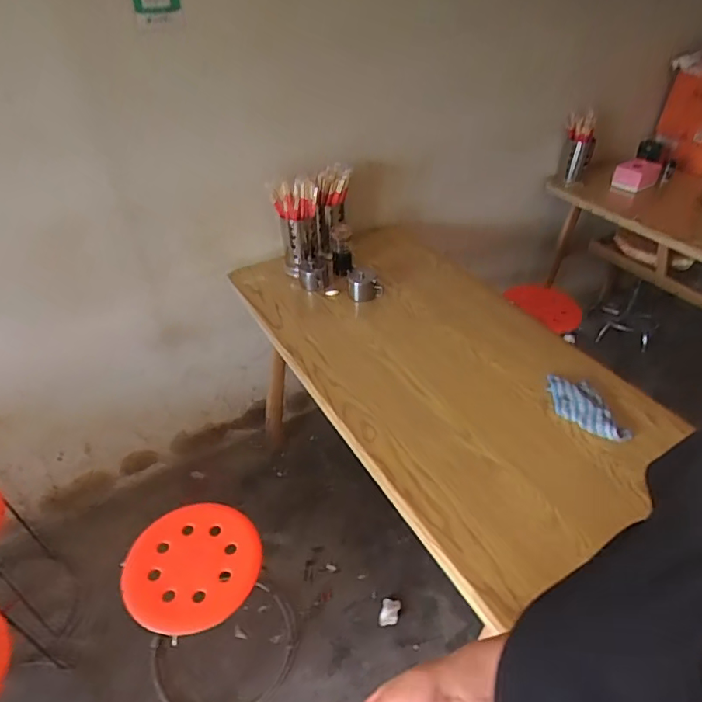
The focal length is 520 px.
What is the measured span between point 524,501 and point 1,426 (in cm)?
139.0

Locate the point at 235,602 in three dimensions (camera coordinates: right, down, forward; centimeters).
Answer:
(-23.1, 50.4, 104.7)

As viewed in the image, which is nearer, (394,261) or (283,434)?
(394,261)

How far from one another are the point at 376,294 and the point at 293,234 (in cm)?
28.0

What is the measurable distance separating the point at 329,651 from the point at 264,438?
0.738 meters

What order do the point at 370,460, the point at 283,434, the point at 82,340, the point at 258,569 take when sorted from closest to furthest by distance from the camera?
the point at 370,460
the point at 258,569
the point at 82,340
the point at 283,434

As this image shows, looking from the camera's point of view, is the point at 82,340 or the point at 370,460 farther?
the point at 82,340

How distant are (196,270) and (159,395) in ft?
1.480

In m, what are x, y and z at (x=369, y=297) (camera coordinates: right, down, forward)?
(0.046, -0.135, 1.327)

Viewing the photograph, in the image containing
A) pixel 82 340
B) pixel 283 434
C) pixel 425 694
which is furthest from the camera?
pixel 283 434

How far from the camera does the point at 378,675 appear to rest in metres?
1.303

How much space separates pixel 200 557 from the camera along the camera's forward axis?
1115 mm

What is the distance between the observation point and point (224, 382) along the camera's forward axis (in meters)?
1.761

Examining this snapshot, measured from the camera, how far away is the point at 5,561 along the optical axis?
1.474 meters

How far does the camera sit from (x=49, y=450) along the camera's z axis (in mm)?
1541

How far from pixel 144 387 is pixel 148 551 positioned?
2.122 ft

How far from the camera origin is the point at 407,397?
3.593 feet

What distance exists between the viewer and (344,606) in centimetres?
145.0

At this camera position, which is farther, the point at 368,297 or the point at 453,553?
the point at 368,297

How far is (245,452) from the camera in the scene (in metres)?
1.844

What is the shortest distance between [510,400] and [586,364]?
25.1 cm

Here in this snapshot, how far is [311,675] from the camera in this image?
51.50 inches

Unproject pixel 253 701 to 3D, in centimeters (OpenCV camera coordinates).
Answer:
(-23.6, 84.7, 126.1)
